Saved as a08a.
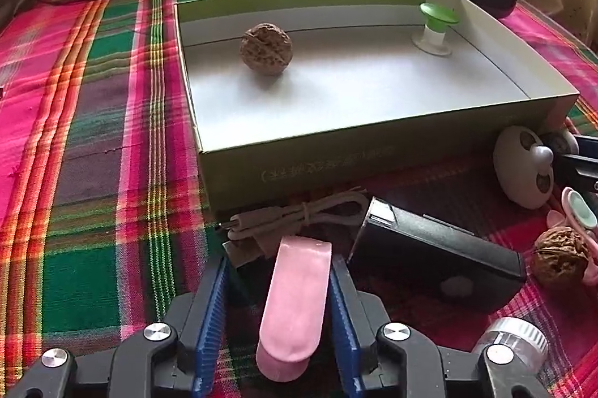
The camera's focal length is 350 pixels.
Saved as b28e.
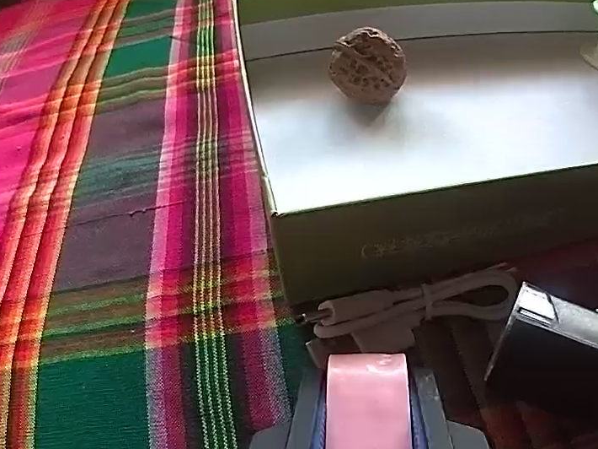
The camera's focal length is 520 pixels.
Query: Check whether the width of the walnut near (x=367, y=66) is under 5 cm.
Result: Yes
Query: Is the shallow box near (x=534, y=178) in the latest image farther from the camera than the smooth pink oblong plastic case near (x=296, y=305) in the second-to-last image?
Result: Yes
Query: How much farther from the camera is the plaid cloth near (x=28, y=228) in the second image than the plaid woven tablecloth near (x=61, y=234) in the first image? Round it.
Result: 3 cm
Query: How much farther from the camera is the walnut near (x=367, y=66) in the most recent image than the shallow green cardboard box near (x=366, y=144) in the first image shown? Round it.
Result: 6 cm
